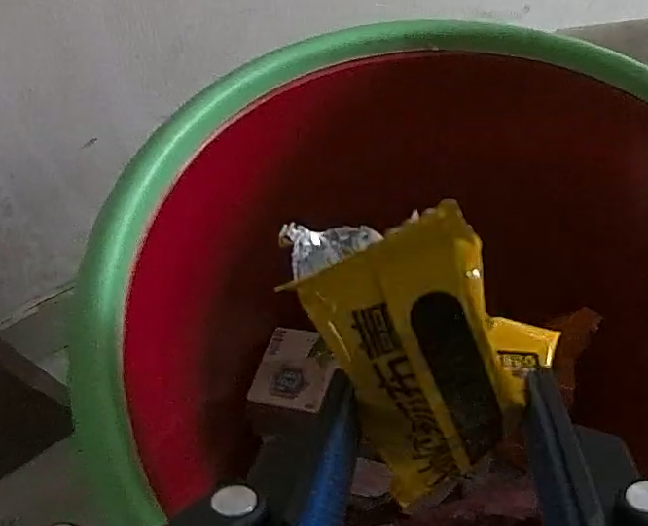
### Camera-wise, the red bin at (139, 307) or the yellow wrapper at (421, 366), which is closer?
The yellow wrapper, it seems.

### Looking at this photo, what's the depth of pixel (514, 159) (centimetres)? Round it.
Approximately 25 centimetres.

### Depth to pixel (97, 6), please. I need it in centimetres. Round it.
It's roughly 35 centimetres from the lens.

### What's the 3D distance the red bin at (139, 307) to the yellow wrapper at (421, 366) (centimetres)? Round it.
About 10 centimetres.

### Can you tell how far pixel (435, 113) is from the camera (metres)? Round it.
Roughly 0.24 metres.

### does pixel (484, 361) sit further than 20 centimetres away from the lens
No

